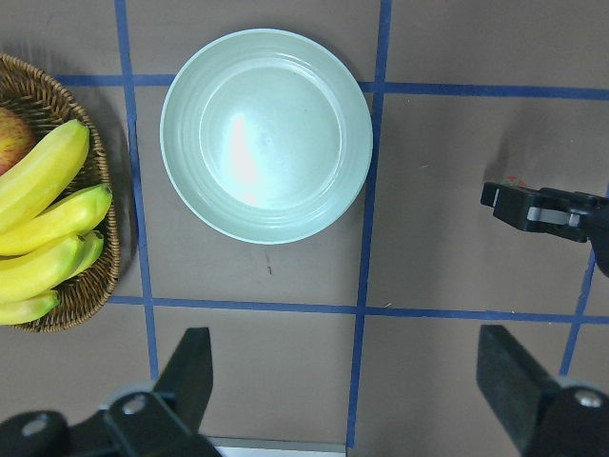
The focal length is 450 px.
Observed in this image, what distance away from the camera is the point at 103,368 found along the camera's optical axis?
20.79 inches

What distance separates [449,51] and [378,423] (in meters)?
0.42

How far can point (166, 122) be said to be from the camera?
40.9 centimetres

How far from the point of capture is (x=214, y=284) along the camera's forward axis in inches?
19.17

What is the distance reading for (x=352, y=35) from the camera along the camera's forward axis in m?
0.40

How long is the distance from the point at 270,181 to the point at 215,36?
0.463 ft

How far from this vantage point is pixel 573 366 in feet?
1.66

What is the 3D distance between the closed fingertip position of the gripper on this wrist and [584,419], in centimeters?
8.1

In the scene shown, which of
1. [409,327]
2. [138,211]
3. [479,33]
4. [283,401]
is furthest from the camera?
[283,401]

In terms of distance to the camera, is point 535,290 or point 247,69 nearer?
point 247,69

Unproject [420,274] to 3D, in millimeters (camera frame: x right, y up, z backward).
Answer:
(115, -51, -475)

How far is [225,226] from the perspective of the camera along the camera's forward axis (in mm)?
440

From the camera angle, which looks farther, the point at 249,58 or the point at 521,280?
the point at 521,280

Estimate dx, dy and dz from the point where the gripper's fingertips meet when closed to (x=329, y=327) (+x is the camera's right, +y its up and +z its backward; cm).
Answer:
(0.8, -7.4, -34.0)

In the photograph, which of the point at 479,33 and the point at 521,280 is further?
the point at 521,280

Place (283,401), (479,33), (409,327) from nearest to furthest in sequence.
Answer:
(479,33) → (409,327) → (283,401)

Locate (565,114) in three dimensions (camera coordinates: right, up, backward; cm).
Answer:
(23.9, 10.6, -41.9)

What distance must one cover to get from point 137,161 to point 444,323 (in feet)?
1.21

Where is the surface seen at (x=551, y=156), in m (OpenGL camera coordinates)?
(0.232, 0.069, -0.432)

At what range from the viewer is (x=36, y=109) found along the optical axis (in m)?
0.42

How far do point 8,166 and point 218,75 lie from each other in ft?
0.66

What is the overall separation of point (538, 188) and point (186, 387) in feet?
1.38

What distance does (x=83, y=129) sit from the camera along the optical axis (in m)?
0.39

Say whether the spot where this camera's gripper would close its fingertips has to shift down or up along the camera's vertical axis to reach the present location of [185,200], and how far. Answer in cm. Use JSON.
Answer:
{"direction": "up", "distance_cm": 6.4}

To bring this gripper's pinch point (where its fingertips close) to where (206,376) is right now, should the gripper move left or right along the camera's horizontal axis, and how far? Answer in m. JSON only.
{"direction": "left", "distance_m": 0.044}

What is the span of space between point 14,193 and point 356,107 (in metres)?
0.30

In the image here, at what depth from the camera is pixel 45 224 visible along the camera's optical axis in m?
0.40
